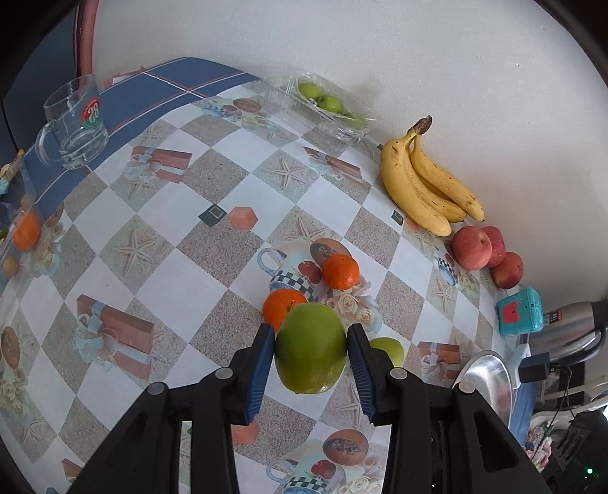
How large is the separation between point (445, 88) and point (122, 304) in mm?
534

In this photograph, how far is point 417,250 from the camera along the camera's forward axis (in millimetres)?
302

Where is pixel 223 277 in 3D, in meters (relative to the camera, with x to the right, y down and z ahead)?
(-0.078, 0.009, 0.205)

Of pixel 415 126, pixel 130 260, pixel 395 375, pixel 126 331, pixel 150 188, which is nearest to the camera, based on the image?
pixel 395 375

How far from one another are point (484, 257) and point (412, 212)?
14.6 cm

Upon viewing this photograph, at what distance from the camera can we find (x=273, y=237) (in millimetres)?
238

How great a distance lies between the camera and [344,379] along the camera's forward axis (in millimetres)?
206

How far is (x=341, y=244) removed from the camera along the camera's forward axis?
263 mm

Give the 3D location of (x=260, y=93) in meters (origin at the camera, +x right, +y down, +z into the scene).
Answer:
(-0.090, -0.327, 0.342)

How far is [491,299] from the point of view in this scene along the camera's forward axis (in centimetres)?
34.7

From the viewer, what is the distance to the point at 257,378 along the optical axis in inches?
3.04

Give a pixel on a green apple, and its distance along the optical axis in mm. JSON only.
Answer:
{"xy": [309, 348], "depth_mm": 103}

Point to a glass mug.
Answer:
[74, 125]

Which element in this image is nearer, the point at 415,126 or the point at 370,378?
the point at 370,378

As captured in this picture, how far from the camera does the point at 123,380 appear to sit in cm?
13.5

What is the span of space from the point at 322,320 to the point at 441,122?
16.31 inches

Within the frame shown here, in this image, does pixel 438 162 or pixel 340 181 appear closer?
pixel 340 181

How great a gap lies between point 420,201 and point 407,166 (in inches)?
2.54

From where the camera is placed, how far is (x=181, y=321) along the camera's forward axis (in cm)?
17.7
